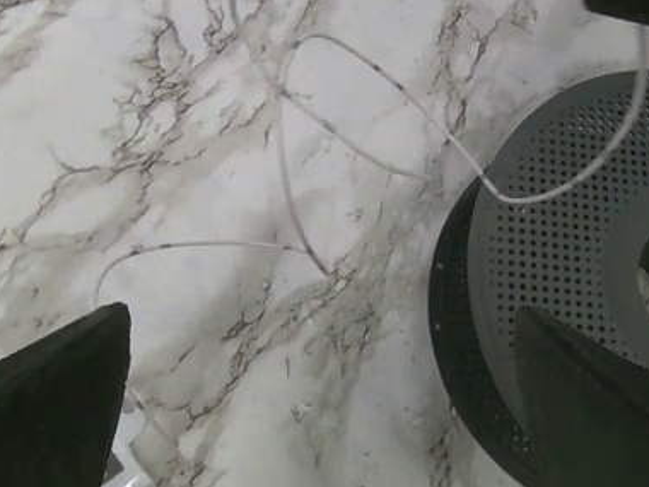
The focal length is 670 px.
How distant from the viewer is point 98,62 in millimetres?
345

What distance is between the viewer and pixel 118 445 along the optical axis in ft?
0.945

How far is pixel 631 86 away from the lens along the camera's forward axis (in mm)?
294

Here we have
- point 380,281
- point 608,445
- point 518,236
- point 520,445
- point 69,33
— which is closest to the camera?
point 608,445

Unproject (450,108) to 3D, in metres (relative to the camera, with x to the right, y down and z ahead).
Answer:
(0.068, -0.073, 0.357)

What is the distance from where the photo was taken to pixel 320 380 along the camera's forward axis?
0.309 meters

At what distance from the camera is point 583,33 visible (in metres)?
0.381

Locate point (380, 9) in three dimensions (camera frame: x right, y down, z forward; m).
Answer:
(0.031, -0.131, 0.371)

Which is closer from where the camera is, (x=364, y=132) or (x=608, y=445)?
(x=608, y=445)

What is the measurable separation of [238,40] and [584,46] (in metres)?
0.197

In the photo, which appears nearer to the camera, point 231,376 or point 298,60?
point 231,376

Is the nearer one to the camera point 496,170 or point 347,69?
point 496,170

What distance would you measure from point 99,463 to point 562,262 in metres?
0.197

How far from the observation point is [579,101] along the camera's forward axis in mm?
288

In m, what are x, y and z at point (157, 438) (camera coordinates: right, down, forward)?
(-0.072, 0.085, 0.295)

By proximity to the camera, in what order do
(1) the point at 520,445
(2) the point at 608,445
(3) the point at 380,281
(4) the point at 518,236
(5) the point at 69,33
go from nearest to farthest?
(2) the point at 608,445
(4) the point at 518,236
(1) the point at 520,445
(3) the point at 380,281
(5) the point at 69,33

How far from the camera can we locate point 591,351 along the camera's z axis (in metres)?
0.110

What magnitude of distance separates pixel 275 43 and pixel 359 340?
164 millimetres

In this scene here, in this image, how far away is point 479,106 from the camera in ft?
1.180

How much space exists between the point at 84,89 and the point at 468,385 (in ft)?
0.782

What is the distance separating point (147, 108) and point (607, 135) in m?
0.220

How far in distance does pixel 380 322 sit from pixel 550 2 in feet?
0.715

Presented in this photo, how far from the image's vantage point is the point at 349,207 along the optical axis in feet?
1.099
